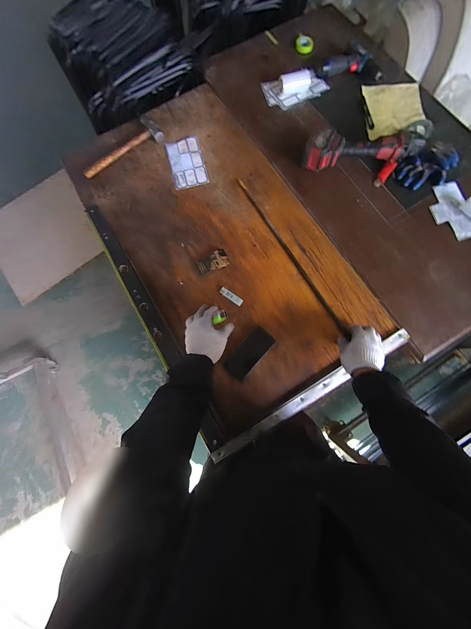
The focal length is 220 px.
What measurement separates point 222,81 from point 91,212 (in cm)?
76.6

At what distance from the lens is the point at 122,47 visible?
0.906 meters

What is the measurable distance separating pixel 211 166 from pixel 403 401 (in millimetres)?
892

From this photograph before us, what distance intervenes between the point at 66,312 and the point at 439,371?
7.707ft

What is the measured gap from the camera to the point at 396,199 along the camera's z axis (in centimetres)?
76.0

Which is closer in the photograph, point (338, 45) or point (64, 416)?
point (338, 45)

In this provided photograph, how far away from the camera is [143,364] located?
4.577 ft

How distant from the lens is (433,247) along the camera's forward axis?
71.1 centimetres

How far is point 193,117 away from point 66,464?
1.768 metres

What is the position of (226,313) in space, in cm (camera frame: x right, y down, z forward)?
(-2.7, -0.3, 67.5)

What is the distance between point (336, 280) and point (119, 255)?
697 mm

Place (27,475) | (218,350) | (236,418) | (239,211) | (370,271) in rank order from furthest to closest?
(27,475) → (239,211) → (370,271) → (236,418) → (218,350)

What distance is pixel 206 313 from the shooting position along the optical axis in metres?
0.578

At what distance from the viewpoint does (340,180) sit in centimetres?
77.1

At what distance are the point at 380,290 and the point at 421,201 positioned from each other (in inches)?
13.79

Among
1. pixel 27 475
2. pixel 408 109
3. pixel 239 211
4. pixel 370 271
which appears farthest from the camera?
pixel 27 475

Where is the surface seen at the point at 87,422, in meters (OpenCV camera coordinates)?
(-0.871, 0.636, 1.324)

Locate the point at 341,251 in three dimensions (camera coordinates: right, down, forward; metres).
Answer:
(0.338, -0.201, 0.719)

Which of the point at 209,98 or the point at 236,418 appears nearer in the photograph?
the point at 236,418

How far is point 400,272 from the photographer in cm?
66.9

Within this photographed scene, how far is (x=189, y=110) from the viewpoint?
0.860 m

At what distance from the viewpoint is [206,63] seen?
92.9 cm

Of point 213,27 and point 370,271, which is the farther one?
point 213,27
